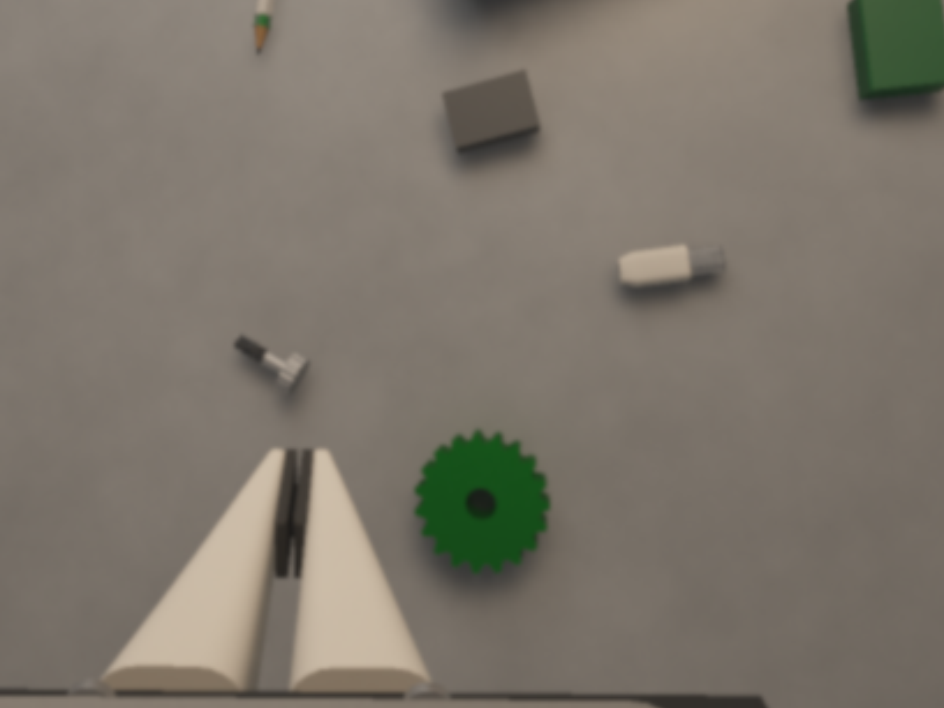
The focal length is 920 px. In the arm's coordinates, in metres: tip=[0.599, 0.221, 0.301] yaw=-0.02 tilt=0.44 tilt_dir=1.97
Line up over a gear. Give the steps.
Gear: pixel (470, 521)
Spot straight below the gripper: (454, 382)
Error right in the image ≈ 0.008 m
Error up in the image ≈ -0.059 m
Image right, in the arm's axes = (cos(yaw), sin(yaw)) = (cos(-0.02), sin(-0.02)) = (1.000, -0.020)
Image up, in the arm's axes = (-sin(yaw), cos(yaw)) = (0.020, 1.000)
Move = error right × image right + error up × image up = 0.008 × (1.000, -0.020) + (-0.059) × (0.020, 1.000) = (0.007, -0.059) m
Goal = tip + move = (0.599, 0.221) + (0.007, -0.059) = (0.606, 0.162) m
Distance to move = √(0.007² + (-0.059)²) = 0.059 m
Lined up to begin with (within 0.02 m)? 0.059 ≥ 0.02, so no
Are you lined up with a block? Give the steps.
Block: pixel (491, 112)
Spot straight below the gripper: (454, 382)
Error right in the image ≈ 0.018 m
Error up in the image ≈ 0.123 m
Image right, in the arm's axes = (cos(yaw), sin(yaw)) = (cos(-0.02), sin(-0.02)) = (1.000, -0.020)
Image up, in the arm's axes = (-sin(yaw), cos(yaw)) = (0.020, 1.000)
Move = error right × image right + error up × image up = 0.018 × (1.000, -0.020) + 0.123 × (0.020, 1.000) = (0.020, 0.123) m
Goal = tip + move = (0.599, 0.221) + (0.020, 0.123) = (0.619, 0.344) m
Distance to move = √(0.020² + 0.123²) = 0.125 m
Lined up (within 0.02 m)? 0.125 ≥ 0.02, so no
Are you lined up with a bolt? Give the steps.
Bolt: pixel (276, 364)
Spot straight below the gripper: (454, 382)
Error right in the image ≈ -0.082 m
Error up in the image ≈ 0.007 m
Image right, in the arm's axes = (cos(yaw), sin(yaw)) = (cos(-0.02), sin(-0.02)) = (1.000, -0.020)
Image up, in the arm's axes = (-sin(yaw), cos(yaw)) = (0.020, 1.000)
Move = error right × image right + error up × image up = -0.082 × (1.000, -0.020) + 0.007 × (0.020, 1.000) = (-0.082, 0.009) m
Goal = tip + move = (0.599, 0.221) + (-0.082, 0.009) = (0.517, 0.230) m
Distance to move = √((-0.082)² + 0.009²) = 0.082 m
Lined up (within 0.02 m)? 0.082 ≥ 0.02, so no
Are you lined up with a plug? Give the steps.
Plug: pixel (669, 264)
Spot straight below the gripper: (454, 382)
Error right in the image ≈ 0.095 m
Error up in the image ≈ 0.053 m
Image right, in the arm's axes = (cos(yaw), sin(yaw)) = (cos(-0.02), sin(-0.02)) = (1.000, -0.020)
Image up, in the arm's axes = (-sin(yaw), cos(yaw)) = (0.020, 1.000)
Move = error right × image right + error up × image up = 0.095 × (1.000, -0.020) + 0.053 × (0.020, 1.000) = (0.096, 0.051) m
Goal = tip + move = (0.599, 0.221) + (0.096, 0.051) = (0.695, 0.272) m
Distance to move = √(0.096² + 0.051²) = 0.109 m
Lined up (within 0.02 m)? 0.109 ≥ 0.02, so no
